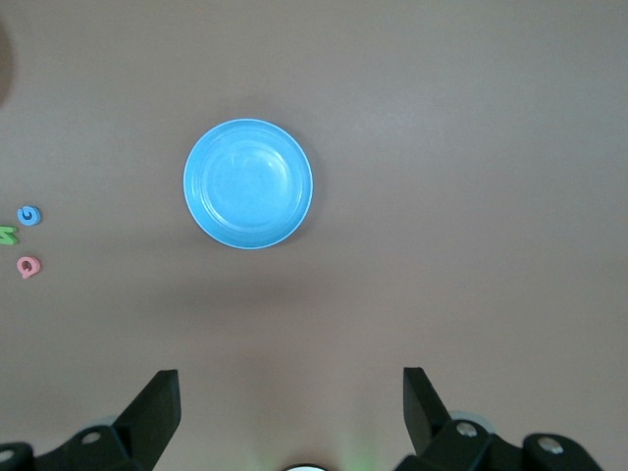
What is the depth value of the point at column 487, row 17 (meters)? 0.550 m
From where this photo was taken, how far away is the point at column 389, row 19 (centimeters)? 55.4 cm
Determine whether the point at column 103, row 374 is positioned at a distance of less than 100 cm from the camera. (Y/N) Y
